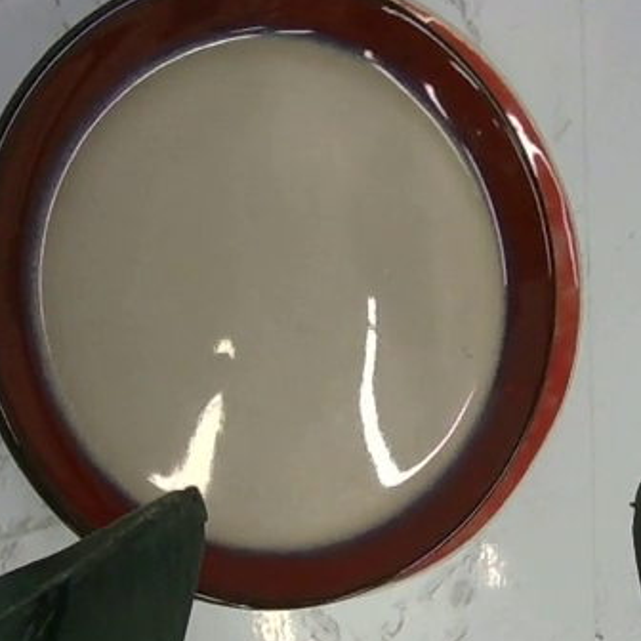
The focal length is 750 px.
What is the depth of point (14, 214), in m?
0.187
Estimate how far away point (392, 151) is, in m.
0.262
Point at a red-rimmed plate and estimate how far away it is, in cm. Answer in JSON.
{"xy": [269, 245], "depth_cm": 25.0}
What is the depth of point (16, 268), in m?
0.191
